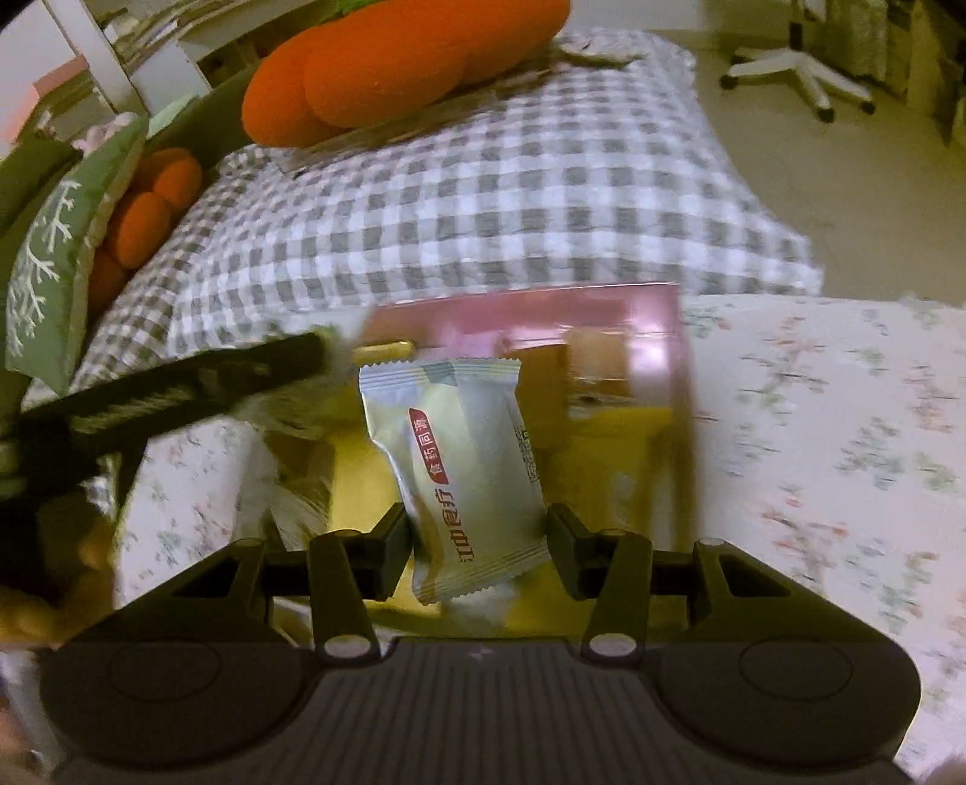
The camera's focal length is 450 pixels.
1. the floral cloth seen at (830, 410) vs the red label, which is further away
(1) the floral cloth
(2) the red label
1
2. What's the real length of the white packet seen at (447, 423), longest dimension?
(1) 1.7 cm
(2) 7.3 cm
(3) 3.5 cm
2
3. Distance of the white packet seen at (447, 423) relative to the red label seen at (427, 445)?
0.9 cm.
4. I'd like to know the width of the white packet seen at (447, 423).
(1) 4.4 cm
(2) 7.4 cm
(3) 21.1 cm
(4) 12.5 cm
1
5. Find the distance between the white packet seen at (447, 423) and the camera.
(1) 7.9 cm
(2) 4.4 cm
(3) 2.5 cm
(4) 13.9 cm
4
